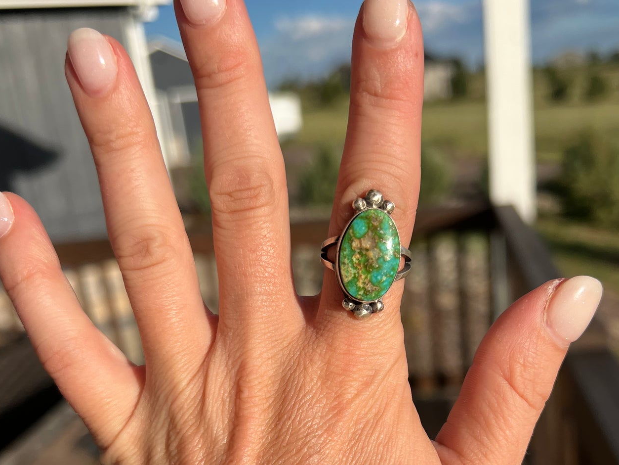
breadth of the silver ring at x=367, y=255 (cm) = 2.0
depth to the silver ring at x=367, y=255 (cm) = 19.6
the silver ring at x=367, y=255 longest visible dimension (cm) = 2.8
